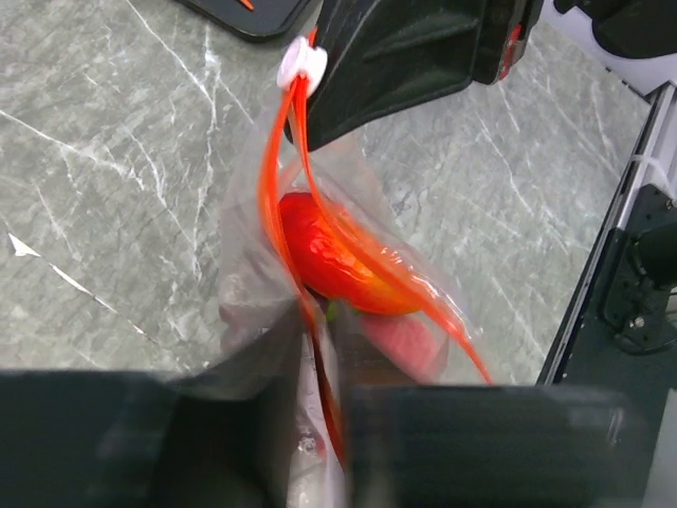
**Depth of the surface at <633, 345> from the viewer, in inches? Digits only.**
16.6

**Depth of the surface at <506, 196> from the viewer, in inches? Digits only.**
17.3

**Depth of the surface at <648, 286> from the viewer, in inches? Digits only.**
17.3

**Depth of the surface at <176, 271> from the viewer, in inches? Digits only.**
12.9

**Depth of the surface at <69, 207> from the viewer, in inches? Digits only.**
12.6

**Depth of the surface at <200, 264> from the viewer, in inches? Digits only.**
13.2

